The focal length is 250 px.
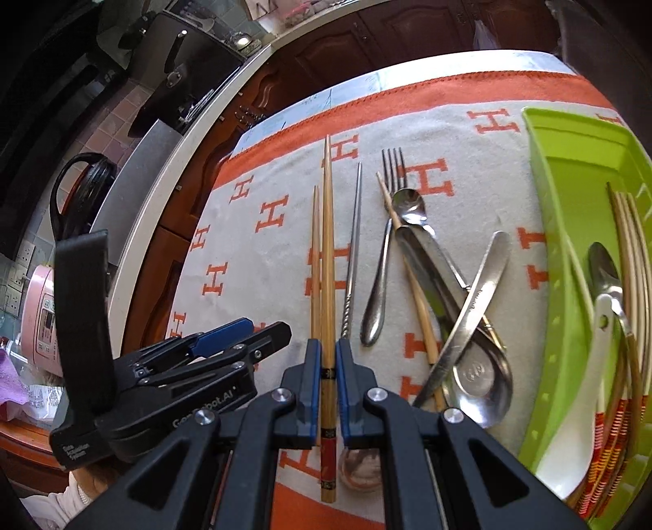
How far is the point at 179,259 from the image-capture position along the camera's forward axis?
455 millimetres

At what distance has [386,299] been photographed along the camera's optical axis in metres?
0.172

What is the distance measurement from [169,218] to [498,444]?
56.2 cm

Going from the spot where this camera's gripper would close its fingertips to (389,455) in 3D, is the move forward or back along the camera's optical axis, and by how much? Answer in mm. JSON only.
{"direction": "back", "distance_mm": 76}

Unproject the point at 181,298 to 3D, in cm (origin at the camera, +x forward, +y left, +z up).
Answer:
(34.2, 22.7, -2.7)

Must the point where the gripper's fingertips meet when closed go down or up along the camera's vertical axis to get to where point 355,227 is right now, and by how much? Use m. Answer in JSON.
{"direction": "up", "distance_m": 0.081}

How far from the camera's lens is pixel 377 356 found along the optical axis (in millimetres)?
161

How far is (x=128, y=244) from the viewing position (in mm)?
359

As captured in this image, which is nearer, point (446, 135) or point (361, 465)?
point (361, 465)

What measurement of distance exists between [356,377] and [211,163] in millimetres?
601

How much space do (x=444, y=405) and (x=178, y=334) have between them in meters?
0.345

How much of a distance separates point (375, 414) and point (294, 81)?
1.084 metres

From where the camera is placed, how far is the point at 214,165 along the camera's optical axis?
0.516 metres

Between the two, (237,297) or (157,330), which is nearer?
(237,297)

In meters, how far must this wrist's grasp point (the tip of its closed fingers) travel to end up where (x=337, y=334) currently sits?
0.052

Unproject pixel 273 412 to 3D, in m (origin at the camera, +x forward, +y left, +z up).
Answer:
(0.070, 0.017, -0.042)

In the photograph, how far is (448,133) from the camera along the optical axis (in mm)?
188

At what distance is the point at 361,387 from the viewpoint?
0.087 metres

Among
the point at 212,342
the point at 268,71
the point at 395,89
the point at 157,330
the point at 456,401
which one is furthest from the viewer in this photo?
the point at 268,71

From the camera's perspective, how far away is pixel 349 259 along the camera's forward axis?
0.647 ft

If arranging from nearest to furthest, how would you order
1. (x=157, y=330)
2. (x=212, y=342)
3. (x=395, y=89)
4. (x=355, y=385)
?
1. (x=355, y=385)
2. (x=212, y=342)
3. (x=395, y=89)
4. (x=157, y=330)

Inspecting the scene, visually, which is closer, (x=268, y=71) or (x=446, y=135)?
(x=446, y=135)

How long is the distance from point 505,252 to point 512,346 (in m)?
0.061

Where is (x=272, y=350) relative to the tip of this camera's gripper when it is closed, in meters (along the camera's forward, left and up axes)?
(0.034, 0.038, -0.011)

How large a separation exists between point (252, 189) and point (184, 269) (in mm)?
178

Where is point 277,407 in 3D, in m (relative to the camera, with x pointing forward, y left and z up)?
(0.072, 0.016, -0.041)

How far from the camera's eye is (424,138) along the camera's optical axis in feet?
0.658
